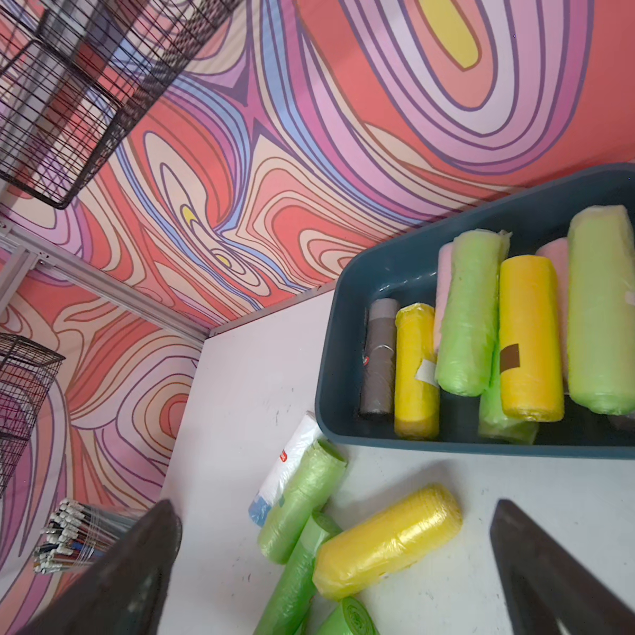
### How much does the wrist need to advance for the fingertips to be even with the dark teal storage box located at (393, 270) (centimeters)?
42.3

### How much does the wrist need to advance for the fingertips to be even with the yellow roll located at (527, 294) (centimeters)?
22.6

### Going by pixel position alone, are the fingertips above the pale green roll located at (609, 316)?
No.

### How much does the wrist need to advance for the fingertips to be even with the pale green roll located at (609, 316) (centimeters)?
17.5

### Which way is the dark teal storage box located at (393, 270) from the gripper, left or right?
right

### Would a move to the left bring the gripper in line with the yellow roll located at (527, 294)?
No.

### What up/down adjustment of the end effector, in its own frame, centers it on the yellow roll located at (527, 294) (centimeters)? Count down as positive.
+3.5

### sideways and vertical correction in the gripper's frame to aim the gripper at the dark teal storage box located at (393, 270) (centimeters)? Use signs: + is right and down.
+8.4, +8.4

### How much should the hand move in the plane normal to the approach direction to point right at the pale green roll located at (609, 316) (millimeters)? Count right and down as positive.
+203, +29

